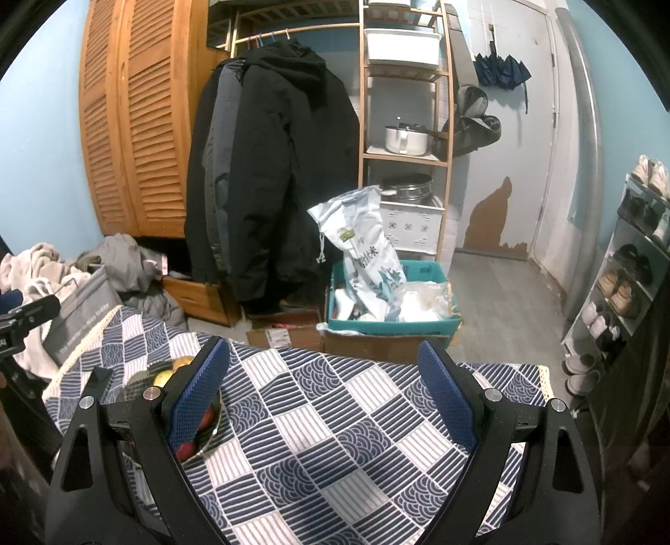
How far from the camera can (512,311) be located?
1108 millimetres

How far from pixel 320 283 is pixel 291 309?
0.817 feet

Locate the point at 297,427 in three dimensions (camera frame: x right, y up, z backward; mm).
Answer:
(-45, -257, -369)

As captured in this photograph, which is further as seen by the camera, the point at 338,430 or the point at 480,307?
the point at 480,307

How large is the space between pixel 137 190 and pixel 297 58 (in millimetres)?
751

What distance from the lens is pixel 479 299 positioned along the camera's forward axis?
4.005ft

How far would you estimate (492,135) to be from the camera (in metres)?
0.609

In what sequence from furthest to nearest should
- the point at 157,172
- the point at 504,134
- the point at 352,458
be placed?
1. the point at 504,134
2. the point at 157,172
3. the point at 352,458

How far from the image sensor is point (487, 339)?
98.3 cm

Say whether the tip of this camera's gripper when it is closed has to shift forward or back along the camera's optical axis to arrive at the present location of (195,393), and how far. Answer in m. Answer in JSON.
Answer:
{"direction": "back", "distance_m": 0.053}

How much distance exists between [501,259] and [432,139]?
1252 mm

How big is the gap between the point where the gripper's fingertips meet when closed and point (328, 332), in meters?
0.532

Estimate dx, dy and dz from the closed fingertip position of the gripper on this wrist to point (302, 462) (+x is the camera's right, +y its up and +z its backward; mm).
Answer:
(-35, -260, -190)

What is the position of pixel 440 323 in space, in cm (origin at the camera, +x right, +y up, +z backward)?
(29.5, -13.3, -59.9)

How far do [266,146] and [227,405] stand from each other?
591mm

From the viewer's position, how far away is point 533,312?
1083 millimetres

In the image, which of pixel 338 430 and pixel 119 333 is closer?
pixel 338 430

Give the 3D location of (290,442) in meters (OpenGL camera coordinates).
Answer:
(-0.054, -0.274, -0.346)

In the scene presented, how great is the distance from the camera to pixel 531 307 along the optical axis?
1116 millimetres

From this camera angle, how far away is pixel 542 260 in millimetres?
1356

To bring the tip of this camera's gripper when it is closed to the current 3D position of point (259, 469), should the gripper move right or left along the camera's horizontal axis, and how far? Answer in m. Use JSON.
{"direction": "left", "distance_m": 0.097}

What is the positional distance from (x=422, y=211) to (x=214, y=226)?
631 millimetres

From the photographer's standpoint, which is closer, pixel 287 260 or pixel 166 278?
pixel 287 260

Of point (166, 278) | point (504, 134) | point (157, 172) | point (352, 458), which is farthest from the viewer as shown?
point (504, 134)

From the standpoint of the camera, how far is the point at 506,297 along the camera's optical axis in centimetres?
121.6

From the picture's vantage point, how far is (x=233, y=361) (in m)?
0.475

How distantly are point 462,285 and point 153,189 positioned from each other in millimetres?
1584
